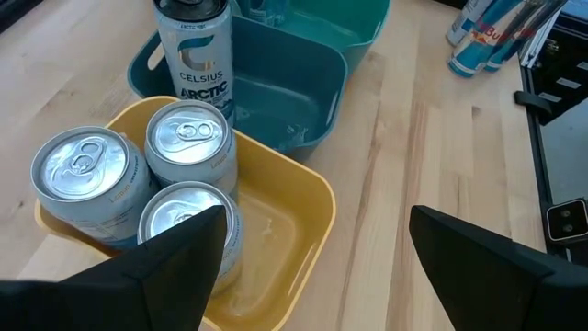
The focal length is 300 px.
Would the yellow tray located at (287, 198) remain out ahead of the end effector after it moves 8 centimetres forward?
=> Yep
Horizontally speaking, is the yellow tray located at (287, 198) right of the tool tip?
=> Nope
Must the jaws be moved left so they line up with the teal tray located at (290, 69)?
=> Yep
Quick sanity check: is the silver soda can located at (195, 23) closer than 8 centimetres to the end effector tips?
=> Nope
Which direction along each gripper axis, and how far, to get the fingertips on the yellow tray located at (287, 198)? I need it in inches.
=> Left: 0.8 inches, down: 2.9 inches and forward: 6.8 inches
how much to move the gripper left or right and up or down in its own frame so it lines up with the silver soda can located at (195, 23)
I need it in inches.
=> Left: 3.3 inches and up: 3.2 inches
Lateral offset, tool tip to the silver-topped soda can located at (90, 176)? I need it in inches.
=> Left: 5.5 inches
